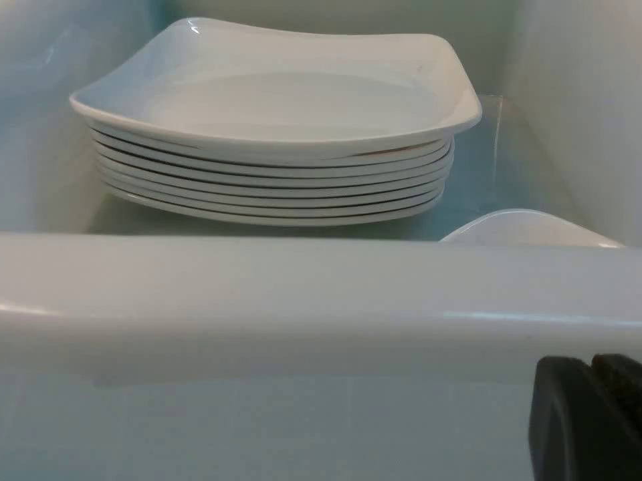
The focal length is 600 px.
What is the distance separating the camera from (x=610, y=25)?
0.408 m

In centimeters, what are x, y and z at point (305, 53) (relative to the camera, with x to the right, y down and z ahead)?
(-1.2, -15.5, 50.3)

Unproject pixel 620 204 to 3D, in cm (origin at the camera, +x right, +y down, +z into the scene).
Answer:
(18.8, -2.3, 37.3)

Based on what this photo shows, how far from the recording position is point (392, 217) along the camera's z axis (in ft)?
1.231

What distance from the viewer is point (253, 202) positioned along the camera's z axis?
0.351m

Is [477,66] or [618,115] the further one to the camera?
[477,66]

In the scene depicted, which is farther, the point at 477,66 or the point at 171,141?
the point at 477,66

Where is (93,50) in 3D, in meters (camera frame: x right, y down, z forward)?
(-0.148, -0.124, 0.406)

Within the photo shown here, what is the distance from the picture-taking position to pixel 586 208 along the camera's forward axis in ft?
1.367

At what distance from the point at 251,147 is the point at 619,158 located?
235 mm

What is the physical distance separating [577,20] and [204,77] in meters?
0.289

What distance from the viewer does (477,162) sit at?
1.620 ft

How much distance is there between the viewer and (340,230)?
38.7 centimetres

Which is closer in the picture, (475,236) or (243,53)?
(475,236)

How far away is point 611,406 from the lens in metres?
0.095

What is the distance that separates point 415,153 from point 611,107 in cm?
15.8

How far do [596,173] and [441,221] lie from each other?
0.110 meters

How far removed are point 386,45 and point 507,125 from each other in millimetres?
142

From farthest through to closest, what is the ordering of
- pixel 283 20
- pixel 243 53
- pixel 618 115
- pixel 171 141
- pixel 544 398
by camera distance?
pixel 283 20, pixel 243 53, pixel 618 115, pixel 171 141, pixel 544 398

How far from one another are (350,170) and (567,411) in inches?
9.71

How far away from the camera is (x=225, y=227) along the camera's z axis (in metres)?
0.391

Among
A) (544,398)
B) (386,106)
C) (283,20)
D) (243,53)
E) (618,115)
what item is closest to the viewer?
(544,398)

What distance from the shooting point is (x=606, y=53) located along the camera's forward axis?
411 millimetres
